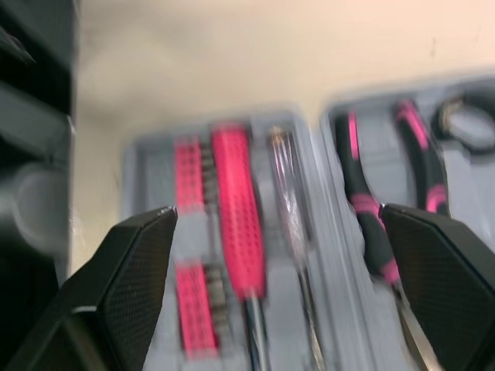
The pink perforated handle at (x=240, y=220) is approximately 2 cm in width.
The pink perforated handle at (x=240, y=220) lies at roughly 18 cm from the camera.
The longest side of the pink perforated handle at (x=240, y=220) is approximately 11 cm.
